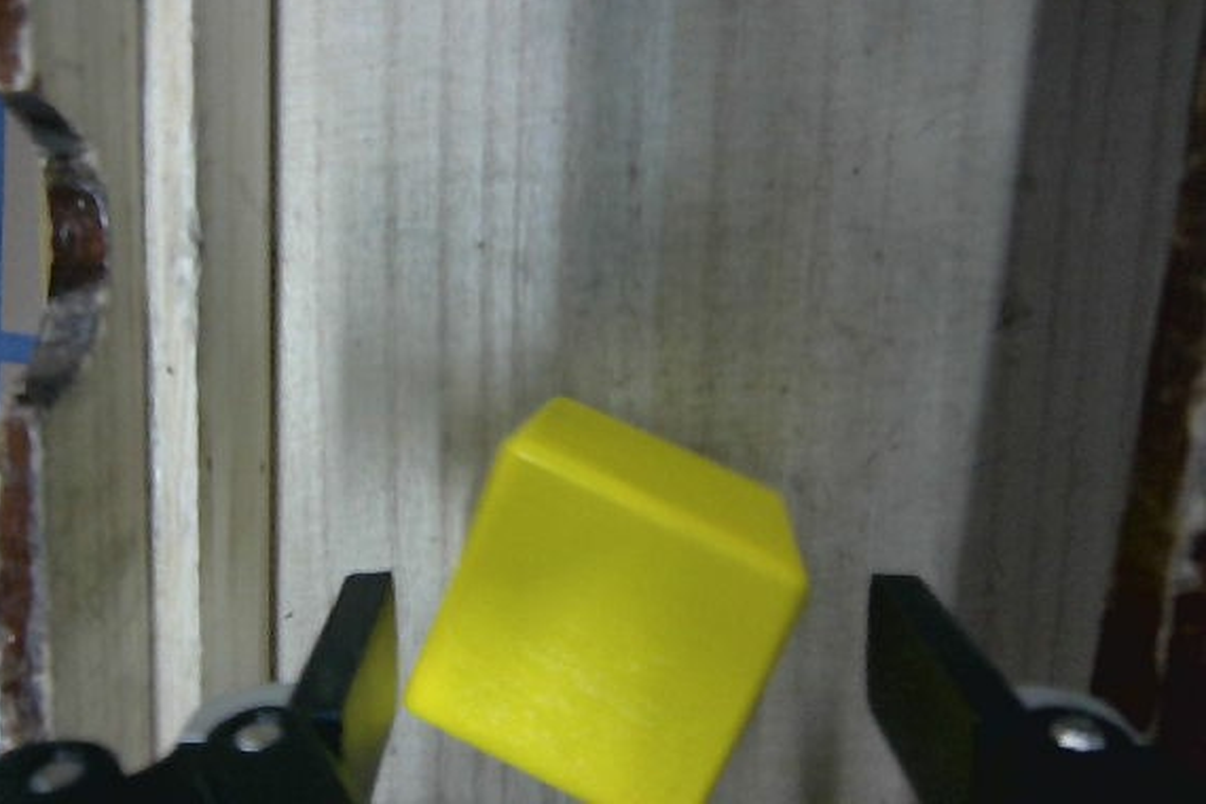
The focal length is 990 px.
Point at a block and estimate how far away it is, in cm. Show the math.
Location: (620, 608)
Endpoints: (467, 548), (763, 684)
Span in the image = √((763 − 467)² + (684 − 548)²) = 326 px
Real span ≈ 5.1 cm
Depth = focal length × real span ÷ span in the image = 990 × 5.1 ÷ 326 = 15.5 cm
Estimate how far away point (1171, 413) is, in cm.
11.5
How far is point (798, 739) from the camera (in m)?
0.205
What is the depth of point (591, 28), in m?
0.189
